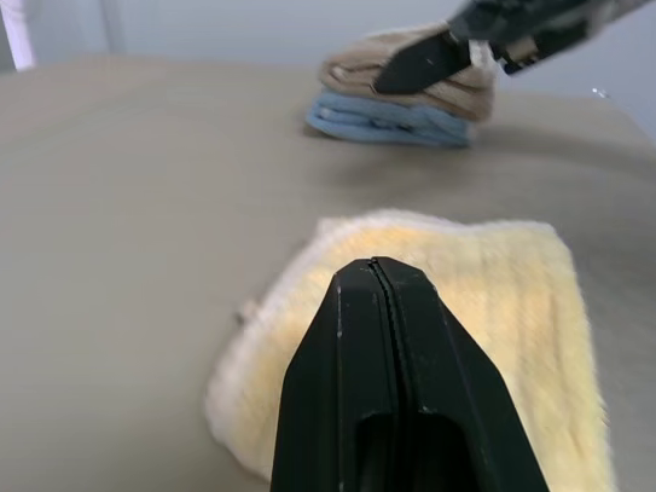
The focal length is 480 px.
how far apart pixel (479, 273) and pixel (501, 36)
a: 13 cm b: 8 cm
a
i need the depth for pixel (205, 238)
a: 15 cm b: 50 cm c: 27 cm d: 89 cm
c
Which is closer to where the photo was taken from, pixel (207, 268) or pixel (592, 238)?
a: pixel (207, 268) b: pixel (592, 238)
a
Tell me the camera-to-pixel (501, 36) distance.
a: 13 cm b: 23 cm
b
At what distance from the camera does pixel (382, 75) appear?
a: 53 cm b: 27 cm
b
